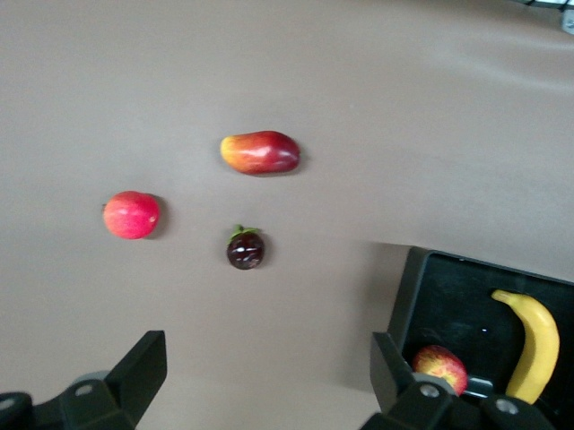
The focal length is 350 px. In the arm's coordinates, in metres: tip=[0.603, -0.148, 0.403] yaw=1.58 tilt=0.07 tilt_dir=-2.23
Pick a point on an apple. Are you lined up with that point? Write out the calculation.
Apple: pixel (439, 367)
Where the gripper would land: (298, 246)
Offset right in the picture: about 0.205 m
Offset up in the picture: about -0.176 m
Picture right, in the arm's axes = (cos(yaw), sin(yaw)) = (cos(1.58), sin(1.58)) = (-0.009, 1.000)
Picture up, in the arm's axes = (-sin(yaw), cos(yaw)) = (-1.000, -0.009)
Move = offset right * picture right + offset up * picture up = 0.205 * (-0.009, 1.000) + (-0.176) * (-1.000, -0.009) = (0.174, 0.207) m
Target = tip + move = (0.603, -0.148) + (0.174, 0.207) = (0.777, 0.059) m
Distance to move = sqrt(0.174^2 + 0.207^2) = 0.270 m
Lined up (within 0.02 m)? 0.270 >= 0.02, so no
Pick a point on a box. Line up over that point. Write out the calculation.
Box: pixel (408, 296)
Where the gripper would land: (298, 246)
Offset right in the picture: about 0.156 m
Offset up in the picture: about -0.065 m
Picture right, in the arm's axes = (cos(yaw), sin(yaw)) = (cos(1.58), sin(1.58)) = (-0.009, 1.000)
Picture up, in the arm's axes = (-sin(yaw), cos(yaw)) = (-1.000, -0.009)
Move = offset right * picture right + offset up * picture up = 0.156 * (-0.009, 1.000) + (-0.065) * (-1.000, -0.009) = (0.064, 0.157) m
Target = tip + move = (0.603, -0.148) + (0.064, 0.157) = (0.667, 0.009) m
Distance to move = sqrt(0.064^2 + 0.157^2) = 0.170 m
Lined up before moving (within 0.02 m)? 0.170 >= 0.02, so no
